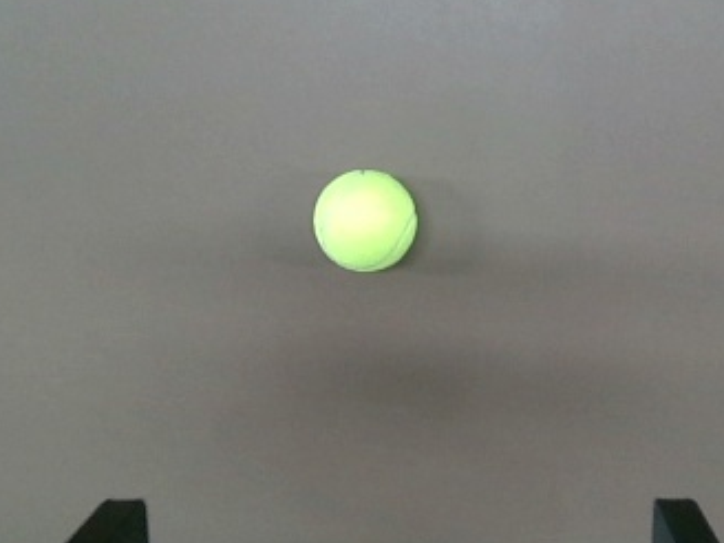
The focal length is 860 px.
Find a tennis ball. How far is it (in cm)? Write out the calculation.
Pixel: (365, 215)
Opposite edges: (314, 220), (416, 220)
Apparent size = 416 - 314 = 102 px
Actual size ≈ 6.4 cm
Distance from the camera = focal length × actual size / apparent size = 860 × 6.4 / 102 = 54.0 cm
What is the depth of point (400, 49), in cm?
56.4
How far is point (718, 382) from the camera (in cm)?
58.7
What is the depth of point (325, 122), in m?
0.573
